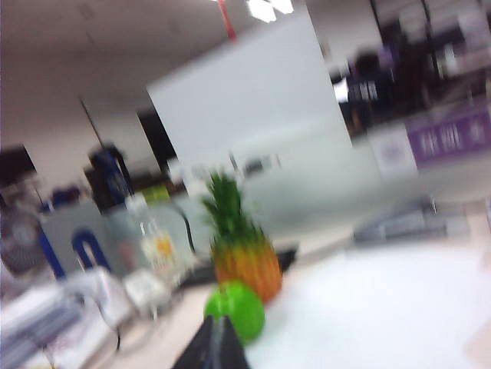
How far does the TCP still need to travel forward to reach the level of the apple near (238, 308)? Report lengths in millimeters. Roughly is fine.
Around 229 mm.
